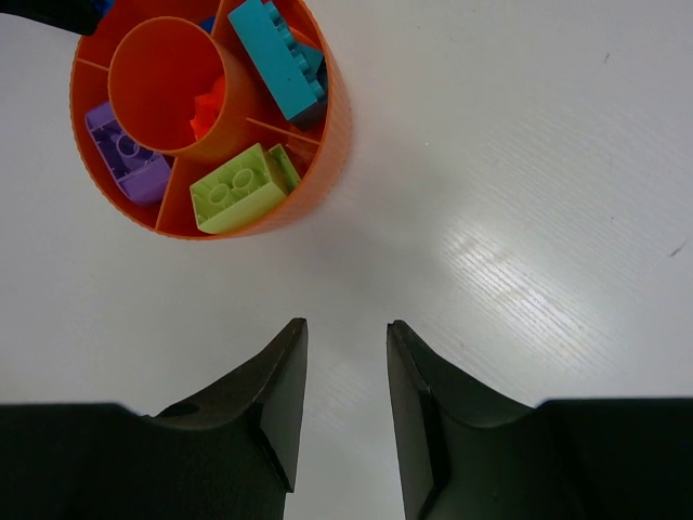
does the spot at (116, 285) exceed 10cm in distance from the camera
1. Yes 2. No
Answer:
1. Yes
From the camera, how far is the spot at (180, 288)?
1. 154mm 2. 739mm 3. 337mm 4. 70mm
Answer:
3. 337mm
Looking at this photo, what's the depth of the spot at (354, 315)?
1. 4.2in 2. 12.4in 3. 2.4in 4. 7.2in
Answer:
2. 12.4in
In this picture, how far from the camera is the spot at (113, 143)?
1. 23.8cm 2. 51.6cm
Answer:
1. 23.8cm
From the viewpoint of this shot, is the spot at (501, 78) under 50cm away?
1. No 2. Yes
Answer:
2. Yes
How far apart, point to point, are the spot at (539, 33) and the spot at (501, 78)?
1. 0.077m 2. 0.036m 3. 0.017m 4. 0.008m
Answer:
2. 0.036m
